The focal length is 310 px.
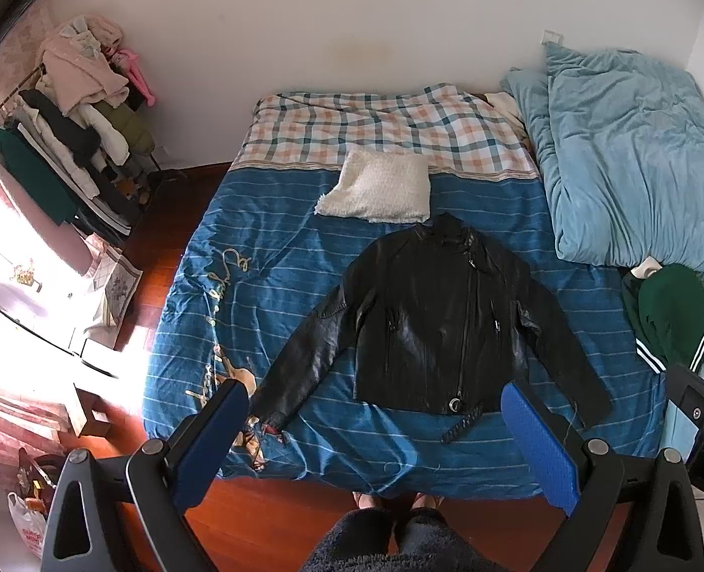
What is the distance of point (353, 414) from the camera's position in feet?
2.539

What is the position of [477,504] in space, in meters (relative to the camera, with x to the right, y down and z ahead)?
(0.539, 0.972, 1.027)

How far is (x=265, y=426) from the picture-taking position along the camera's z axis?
0.774 metres

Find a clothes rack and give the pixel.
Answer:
[69,140]

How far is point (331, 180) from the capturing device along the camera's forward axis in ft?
3.842

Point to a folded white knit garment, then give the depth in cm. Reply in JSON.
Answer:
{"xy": [379, 188], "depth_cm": 103.9}

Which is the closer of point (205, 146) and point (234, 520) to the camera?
point (234, 520)

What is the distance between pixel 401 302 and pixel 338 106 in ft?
3.594

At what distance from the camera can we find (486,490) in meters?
0.655

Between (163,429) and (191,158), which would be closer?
(163,429)

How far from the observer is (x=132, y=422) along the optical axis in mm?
1266

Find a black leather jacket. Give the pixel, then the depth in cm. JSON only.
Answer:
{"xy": [431, 316], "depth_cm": 87.9}

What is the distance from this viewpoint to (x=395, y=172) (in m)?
1.054

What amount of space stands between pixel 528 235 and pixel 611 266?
36.3 centimetres

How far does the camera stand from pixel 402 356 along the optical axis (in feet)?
2.741

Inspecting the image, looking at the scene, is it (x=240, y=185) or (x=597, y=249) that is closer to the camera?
(x=597, y=249)

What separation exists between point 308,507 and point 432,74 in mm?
2077

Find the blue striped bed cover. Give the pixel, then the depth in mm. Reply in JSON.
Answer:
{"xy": [290, 260], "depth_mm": 1025}

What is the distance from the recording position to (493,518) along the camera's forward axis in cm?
97.9

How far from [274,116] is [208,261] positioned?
0.869 m

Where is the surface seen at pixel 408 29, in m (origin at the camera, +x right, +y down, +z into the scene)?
(0.225, -1.138, 0.994)
